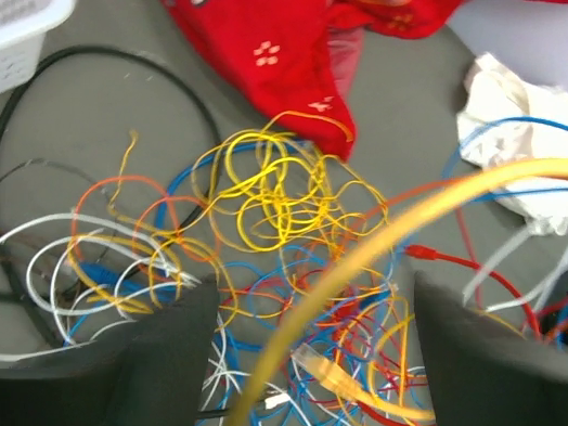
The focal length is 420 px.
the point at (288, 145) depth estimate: 0.458 m
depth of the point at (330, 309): 0.403 m
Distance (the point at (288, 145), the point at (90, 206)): 0.202 m
